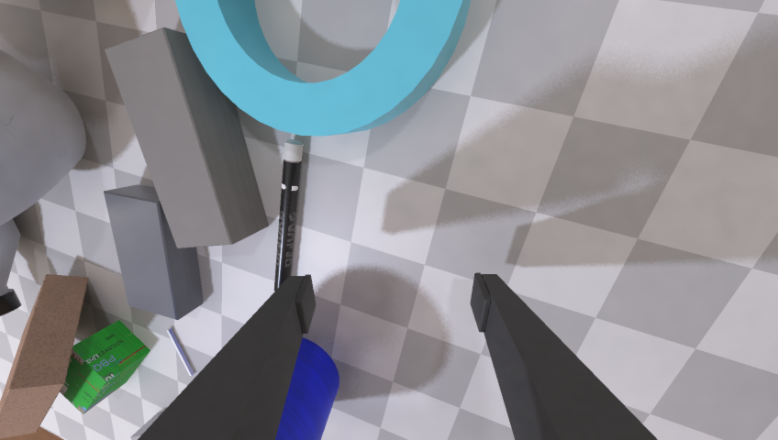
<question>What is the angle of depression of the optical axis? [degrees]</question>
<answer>66°</answer>
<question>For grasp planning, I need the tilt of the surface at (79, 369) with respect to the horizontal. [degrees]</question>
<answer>0°</answer>
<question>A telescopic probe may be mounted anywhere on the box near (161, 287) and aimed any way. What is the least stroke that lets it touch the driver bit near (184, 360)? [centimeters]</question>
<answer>2.9cm</answer>
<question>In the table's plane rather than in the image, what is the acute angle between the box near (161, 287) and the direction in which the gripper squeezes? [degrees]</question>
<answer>84°</answer>
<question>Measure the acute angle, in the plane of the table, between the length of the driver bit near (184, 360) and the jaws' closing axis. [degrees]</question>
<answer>74°</answer>
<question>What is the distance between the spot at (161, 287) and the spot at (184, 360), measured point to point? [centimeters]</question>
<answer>7.9cm</answer>
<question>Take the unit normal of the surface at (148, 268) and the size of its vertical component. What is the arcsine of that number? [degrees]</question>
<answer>90°</answer>
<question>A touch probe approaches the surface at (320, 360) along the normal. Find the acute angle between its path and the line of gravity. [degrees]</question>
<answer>82°</answer>
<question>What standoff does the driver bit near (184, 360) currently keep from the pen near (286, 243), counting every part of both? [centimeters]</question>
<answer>10.1cm</answer>
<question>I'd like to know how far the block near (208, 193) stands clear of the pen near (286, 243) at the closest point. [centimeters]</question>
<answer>0.9cm</answer>
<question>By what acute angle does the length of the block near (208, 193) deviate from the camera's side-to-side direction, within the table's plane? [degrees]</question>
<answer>80°</answer>
